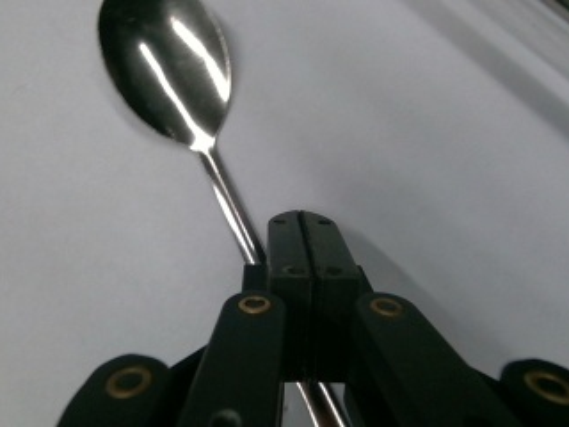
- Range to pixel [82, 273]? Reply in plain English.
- Pixel [82, 273] sits 4.3in from the camera.
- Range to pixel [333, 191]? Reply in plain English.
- Pixel [333, 191] sits 4.5in from the camera.
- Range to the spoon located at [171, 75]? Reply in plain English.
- The spoon located at [171, 75] sits 4.0in from the camera.
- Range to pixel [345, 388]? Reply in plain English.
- Pixel [345, 388] sits 3.0in from the camera.
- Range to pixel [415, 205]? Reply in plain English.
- Pixel [415, 205] sits 4.4in from the camera.
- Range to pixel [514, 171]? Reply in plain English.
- Pixel [514, 171] sits 4.5in from the camera.
